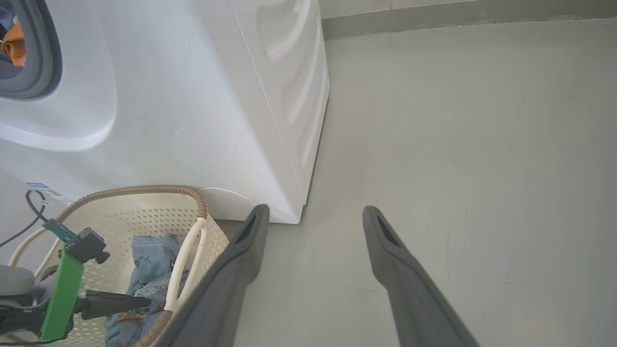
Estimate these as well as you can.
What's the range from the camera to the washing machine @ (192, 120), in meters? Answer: 0.227 m
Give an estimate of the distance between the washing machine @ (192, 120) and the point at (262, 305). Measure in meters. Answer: 0.268 m
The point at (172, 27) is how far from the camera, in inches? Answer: 6.2 in
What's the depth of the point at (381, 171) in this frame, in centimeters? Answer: 42.1 cm
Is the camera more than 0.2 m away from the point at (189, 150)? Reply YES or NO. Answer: YES
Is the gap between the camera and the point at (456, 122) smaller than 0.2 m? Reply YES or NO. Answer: NO
